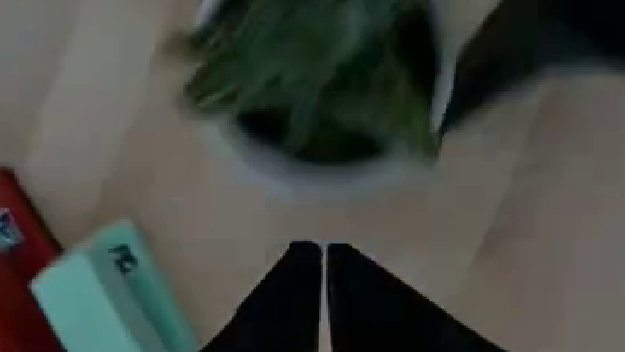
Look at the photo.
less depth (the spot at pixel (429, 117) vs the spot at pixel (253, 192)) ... the spot at pixel (429, 117)
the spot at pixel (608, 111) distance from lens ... 24.6 cm
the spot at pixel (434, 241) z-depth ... 25.2 cm
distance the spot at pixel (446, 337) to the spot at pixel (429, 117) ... 10.9 cm
